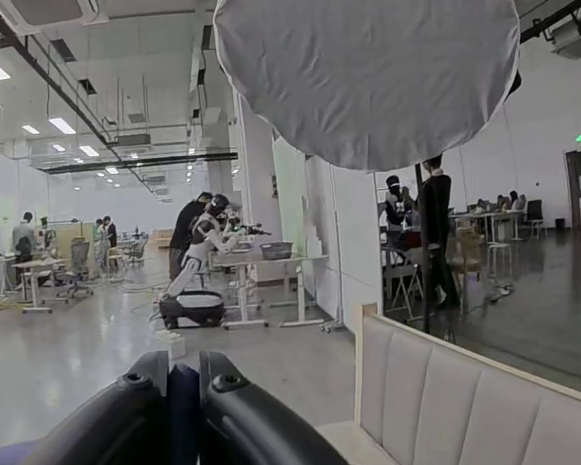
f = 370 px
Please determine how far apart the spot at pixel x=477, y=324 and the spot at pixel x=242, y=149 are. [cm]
They're about 429.6 cm apart.
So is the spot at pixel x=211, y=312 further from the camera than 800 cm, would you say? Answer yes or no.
No.
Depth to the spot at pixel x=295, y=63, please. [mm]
It's about 966 mm away.
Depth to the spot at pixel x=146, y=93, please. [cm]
It's about 712.5 cm away.
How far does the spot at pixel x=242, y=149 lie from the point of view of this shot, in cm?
I'd say 597.5 cm.
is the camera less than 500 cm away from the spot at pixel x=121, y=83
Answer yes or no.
No.
